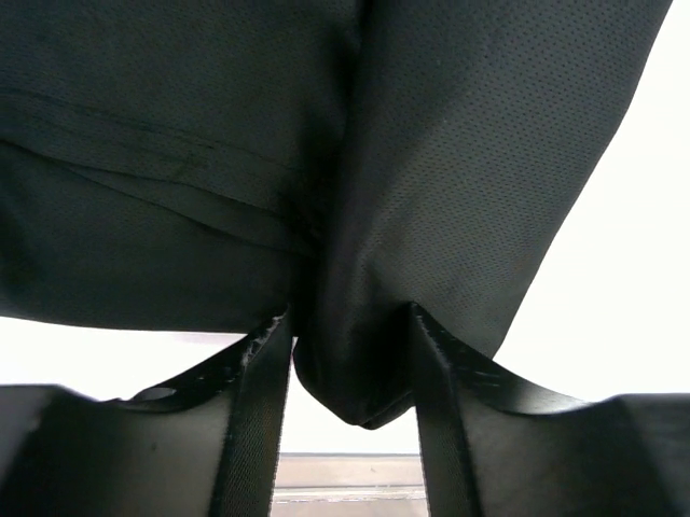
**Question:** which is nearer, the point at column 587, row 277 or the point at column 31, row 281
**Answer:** point at column 31, row 281

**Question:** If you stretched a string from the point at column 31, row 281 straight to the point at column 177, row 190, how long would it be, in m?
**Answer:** 0.056

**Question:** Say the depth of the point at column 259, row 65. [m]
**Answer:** 0.123

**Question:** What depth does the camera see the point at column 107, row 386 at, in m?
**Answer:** 0.165

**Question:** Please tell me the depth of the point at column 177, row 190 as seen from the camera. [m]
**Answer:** 0.132

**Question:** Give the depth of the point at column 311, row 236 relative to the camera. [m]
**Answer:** 0.148

